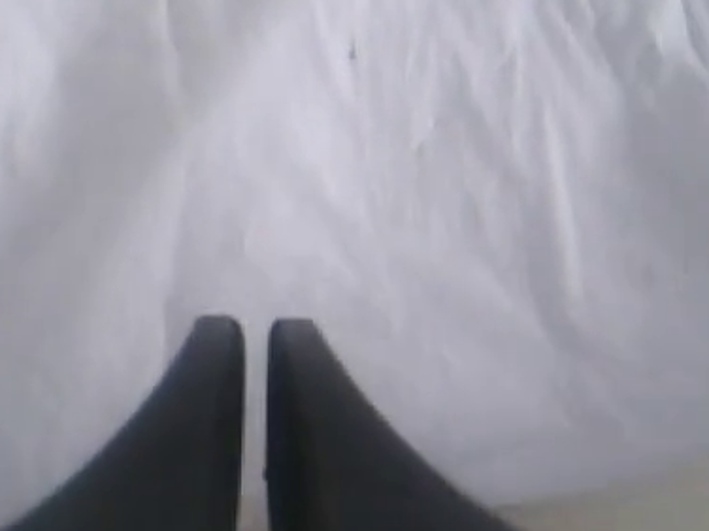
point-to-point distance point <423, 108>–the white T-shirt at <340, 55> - 1.4 inches
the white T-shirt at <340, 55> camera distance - 11.3 inches
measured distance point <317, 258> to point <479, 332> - 2.6 inches
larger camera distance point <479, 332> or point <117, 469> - point <479, 332>
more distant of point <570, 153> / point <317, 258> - point <570, 153>
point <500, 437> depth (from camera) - 12.5 inches
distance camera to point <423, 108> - 12.1 inches
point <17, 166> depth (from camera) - 9.4 inches
